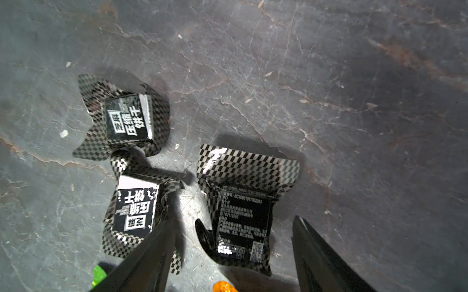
the black-silver cookie at (240, 202) forward offset from fingertips along the tool axis:
2.0 centimeters
wrist cam up-down from the gripper's centerline to the black-silver cookie at (240, 202):
0.4 centimeters up
L/R offset from the jaws to the black-silver cookie at (240, 202):
0.6 centimeters right
